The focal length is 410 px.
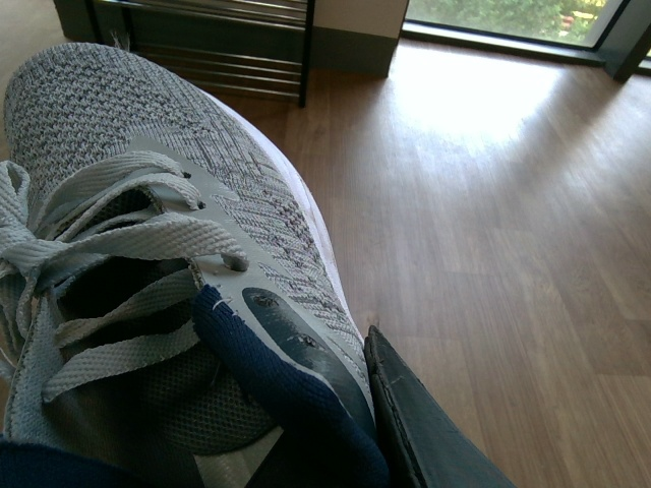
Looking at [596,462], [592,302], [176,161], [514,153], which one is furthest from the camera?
[514,153]

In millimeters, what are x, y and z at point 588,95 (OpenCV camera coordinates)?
(902, -528, 1377)

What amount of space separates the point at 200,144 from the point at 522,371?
653mm

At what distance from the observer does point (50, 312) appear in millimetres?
97

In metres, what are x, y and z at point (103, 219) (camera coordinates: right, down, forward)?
(-0.057, -0.008, 0.102)

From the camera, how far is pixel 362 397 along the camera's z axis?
0.073 meters

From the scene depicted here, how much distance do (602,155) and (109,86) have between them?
1308mm

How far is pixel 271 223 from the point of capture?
0.119 metres

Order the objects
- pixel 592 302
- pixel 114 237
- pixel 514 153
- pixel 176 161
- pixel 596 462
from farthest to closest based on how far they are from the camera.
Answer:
pixel 514 153 → pixel 592 302 → pixel 596 462 → pixel 176 161 → pixel 114 237

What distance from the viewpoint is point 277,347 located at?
6.9 centimetres

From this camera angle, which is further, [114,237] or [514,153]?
[514,153]

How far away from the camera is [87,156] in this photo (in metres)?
0.128

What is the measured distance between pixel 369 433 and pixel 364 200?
0.785 meters

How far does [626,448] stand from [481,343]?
0.238 m

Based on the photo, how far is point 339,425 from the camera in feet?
0.205

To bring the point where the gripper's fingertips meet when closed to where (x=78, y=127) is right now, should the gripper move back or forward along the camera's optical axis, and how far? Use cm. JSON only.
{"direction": "forward", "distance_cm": 3.3}

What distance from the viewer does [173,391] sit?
106 millimetres

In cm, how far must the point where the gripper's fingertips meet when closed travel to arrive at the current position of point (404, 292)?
61.6

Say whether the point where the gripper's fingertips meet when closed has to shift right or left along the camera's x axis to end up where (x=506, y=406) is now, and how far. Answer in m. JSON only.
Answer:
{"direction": "right", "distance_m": 0.258}

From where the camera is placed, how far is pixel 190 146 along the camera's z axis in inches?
5.32

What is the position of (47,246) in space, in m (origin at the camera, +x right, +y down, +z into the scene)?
(-0.064, 0.000, 0.092)

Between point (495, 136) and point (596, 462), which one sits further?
point (495, 136)

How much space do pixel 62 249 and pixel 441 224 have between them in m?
0.795

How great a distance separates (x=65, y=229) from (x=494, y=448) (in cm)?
60.6

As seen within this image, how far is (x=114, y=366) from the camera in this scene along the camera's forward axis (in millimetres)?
96

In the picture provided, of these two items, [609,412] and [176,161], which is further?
[609,412]

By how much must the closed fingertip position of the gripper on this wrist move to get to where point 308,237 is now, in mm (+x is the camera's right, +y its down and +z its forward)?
(-13, -26, 26)
